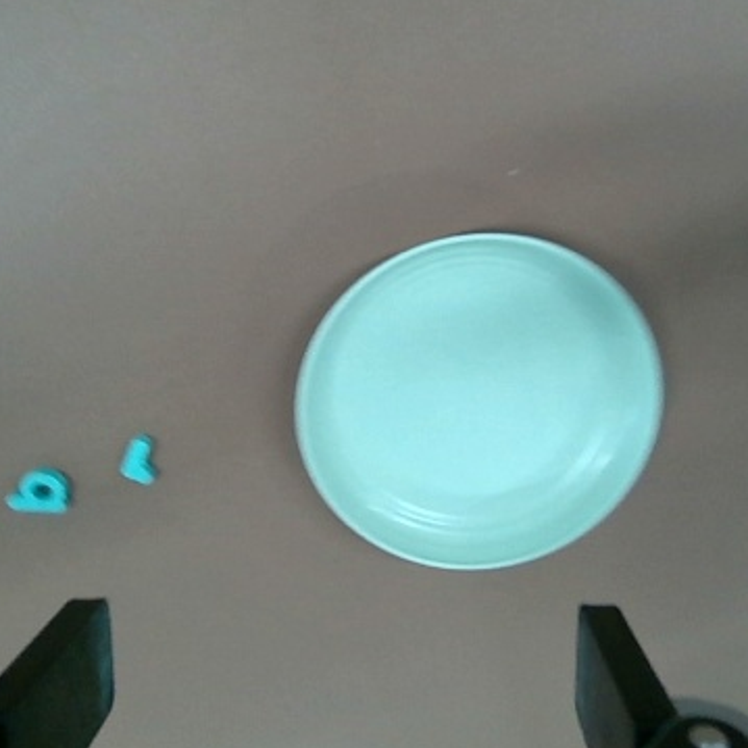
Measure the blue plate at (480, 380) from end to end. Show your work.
True size ≈ 20.0 cm
Edges: (296, 401), (661, 401)
Apparent size = 661 - 296 = 365 px
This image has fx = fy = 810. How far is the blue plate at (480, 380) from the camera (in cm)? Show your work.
Distance from the camera = focal length × true size / apparent size = 810 × 20.0 / 365 = 44.4 cm
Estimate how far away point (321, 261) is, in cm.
43.7
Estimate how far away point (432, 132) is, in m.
0.418
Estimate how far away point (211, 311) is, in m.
0.443
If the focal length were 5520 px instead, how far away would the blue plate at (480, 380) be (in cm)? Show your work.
Distance from the camera = focal length × true size / apparent size = 5520 × 20.0 / 365 = 302.5 cm
